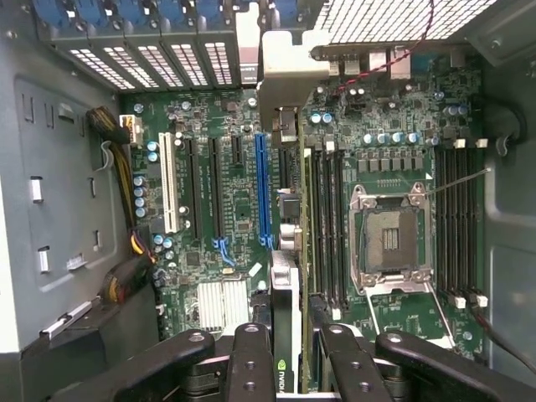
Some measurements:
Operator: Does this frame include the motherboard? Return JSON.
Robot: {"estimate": true}
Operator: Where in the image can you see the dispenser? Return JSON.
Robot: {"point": null}
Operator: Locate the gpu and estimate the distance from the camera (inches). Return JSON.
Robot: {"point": [286, 301], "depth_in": 5}
